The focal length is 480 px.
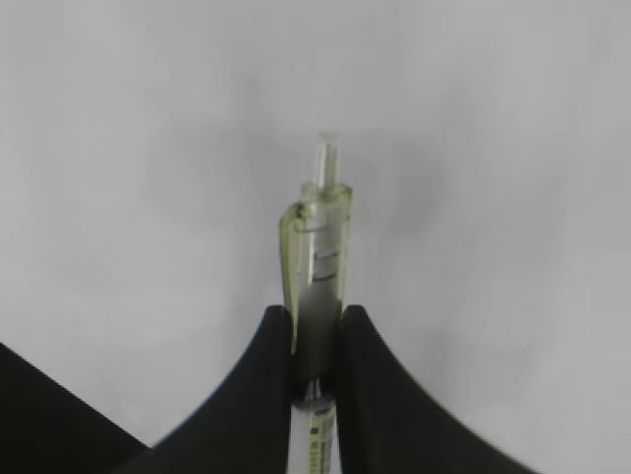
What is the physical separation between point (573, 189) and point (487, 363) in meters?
0.071

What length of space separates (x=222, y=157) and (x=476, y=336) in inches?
4.29

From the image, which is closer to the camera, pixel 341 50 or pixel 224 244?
pixel 341 50

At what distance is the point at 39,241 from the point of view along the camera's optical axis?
0.160 m

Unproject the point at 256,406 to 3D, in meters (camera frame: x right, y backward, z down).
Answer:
(-0.009, -0.076, 0.029)

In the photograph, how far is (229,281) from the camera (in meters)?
0.165

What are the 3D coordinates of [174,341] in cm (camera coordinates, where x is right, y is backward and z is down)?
(-5.2, -17.5, 4.4)

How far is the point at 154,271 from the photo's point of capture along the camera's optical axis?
0.538ft

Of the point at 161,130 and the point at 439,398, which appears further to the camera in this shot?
the point at 439,398

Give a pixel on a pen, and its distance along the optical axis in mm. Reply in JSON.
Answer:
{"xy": [317, 286], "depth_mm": 102}

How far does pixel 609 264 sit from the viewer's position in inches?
6.43

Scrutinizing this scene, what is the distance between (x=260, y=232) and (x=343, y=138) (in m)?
0.041

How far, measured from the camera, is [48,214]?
156mm

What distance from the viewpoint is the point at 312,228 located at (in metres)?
0.097

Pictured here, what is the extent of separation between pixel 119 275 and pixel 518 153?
134 millimetres

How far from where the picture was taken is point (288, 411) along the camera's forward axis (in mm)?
92

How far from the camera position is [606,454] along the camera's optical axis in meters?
0.199

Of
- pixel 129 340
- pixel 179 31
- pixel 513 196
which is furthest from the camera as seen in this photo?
pixel 129 340
